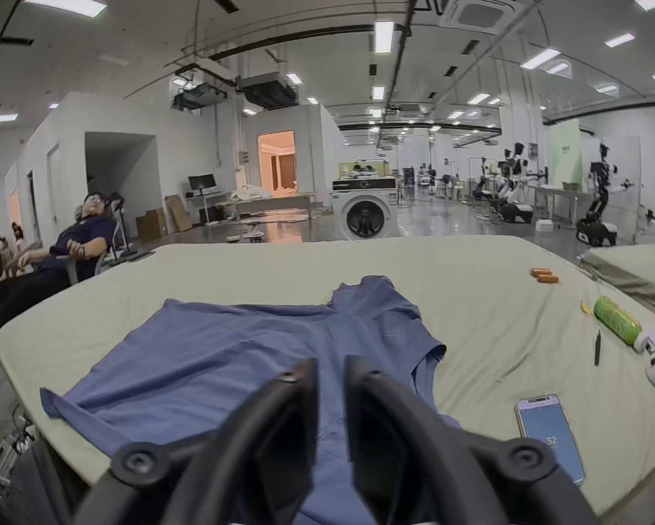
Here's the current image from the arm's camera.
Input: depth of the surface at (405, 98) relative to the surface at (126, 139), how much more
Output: 10.9 ft more distance.
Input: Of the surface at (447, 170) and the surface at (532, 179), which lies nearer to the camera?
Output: The surface at (532, 179), I think.
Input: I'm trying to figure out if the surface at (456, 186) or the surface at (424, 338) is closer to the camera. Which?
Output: Going with the surface at (424, 338).
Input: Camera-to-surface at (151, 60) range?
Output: Depth: 15.1 ft.
